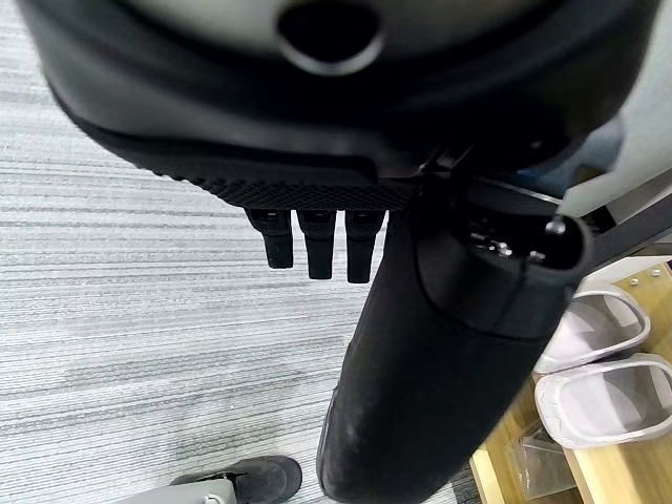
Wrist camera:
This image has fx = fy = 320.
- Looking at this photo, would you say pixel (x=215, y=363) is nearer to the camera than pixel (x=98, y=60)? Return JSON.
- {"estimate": false}
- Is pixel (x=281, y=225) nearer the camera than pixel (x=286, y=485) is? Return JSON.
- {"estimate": true}
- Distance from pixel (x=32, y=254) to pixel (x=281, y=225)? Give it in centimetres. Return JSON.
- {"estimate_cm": 59.7}
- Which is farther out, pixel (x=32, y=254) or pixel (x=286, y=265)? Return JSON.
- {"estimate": "pixel (x=32, y=254)"}
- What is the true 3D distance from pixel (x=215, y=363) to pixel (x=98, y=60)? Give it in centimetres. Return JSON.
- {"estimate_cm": 54.3}
